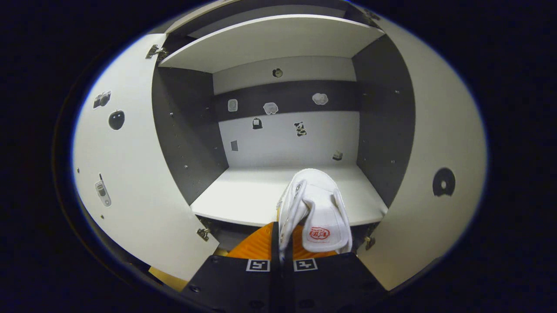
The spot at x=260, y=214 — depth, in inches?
10.9 inches
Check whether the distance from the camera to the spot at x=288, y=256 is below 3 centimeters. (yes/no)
No
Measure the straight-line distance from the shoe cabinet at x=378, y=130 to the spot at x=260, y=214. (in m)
0.361 meters
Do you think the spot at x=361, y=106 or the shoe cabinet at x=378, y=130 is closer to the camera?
The shoe cabinet at x=378, y=130
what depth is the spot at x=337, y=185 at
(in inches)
13.9 inches
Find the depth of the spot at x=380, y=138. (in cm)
27.0 centimeters
